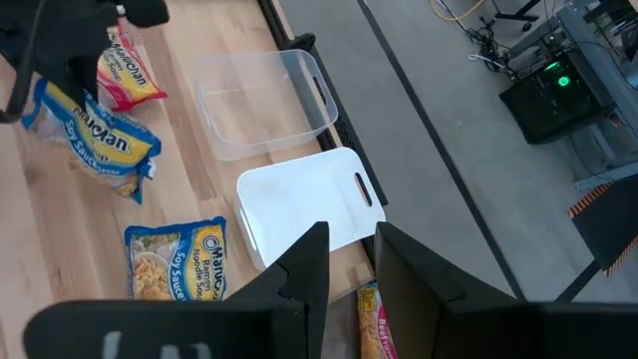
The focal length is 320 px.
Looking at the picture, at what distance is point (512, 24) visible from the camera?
2725 millimetres

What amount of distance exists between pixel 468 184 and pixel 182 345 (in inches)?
80.65

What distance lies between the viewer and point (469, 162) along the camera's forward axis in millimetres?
1959

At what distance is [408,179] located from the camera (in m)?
1.712

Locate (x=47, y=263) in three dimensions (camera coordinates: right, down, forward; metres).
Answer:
(-0.314, 0.094, 0.362)

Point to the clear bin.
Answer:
(261, 100)

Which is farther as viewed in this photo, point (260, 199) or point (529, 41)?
point (529, 41)

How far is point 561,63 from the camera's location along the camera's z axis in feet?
6.690

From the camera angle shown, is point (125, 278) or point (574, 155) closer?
point (125, 278)

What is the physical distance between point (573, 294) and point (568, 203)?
2.155 feet

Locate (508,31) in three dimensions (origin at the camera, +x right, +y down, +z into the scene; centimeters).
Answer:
(158.8, -127.9, 270.1)

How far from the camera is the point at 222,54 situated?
56.4 centimetres

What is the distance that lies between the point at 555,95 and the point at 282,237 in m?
2.375

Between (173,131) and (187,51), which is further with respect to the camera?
(187,51)

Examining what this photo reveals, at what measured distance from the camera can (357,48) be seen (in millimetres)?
1914

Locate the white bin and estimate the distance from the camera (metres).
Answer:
(300, 203), 0.514 metres

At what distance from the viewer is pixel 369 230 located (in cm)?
48.2

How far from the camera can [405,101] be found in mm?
1919

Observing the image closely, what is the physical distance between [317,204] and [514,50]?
2748 millimetres
